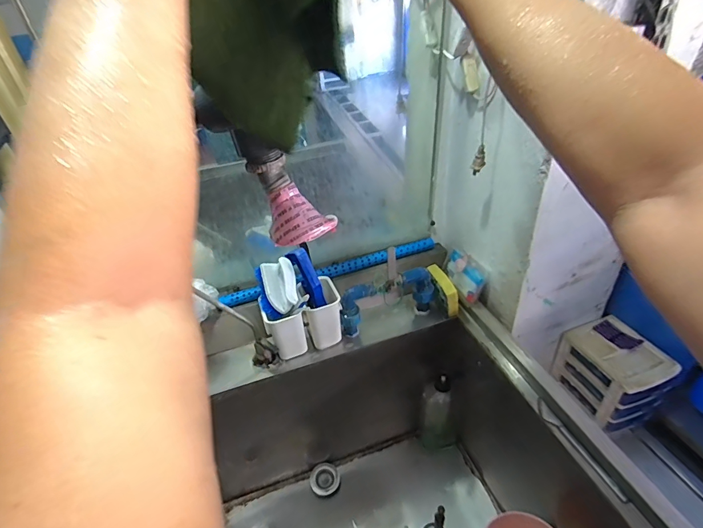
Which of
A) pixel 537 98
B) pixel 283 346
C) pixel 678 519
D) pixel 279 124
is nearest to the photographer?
pixel 537 98

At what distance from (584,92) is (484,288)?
2.002ft

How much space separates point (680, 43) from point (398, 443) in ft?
3.224

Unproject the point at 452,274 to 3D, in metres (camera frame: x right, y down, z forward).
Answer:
(0.221, 0.023, 0.856)

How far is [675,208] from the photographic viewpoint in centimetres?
20.5

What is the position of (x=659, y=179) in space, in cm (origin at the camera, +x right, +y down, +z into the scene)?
(16.7, -4.5, 21.1)

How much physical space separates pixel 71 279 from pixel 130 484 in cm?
7.2

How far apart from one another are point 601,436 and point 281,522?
715 mm

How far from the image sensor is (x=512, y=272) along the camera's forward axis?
2.385ft

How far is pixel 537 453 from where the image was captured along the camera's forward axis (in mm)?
744

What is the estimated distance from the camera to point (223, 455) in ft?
3.138

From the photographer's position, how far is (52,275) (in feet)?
0.436

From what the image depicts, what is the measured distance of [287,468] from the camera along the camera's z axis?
39.07 inches

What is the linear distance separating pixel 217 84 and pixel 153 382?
241 mm

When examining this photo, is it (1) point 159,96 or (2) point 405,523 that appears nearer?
(1) point 159,96

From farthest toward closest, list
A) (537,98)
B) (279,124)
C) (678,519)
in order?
(678,519)
(279,124)
(537,98)

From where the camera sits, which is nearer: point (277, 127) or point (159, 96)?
point (159, 96)

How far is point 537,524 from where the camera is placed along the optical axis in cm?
69.1

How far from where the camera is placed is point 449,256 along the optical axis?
87.9cm

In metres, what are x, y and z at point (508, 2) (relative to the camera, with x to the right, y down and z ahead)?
(0.098, -0.165, 0.246)

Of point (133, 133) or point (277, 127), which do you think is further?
point (277, 127)

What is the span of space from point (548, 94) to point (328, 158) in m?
0.520

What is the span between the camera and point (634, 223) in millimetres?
222
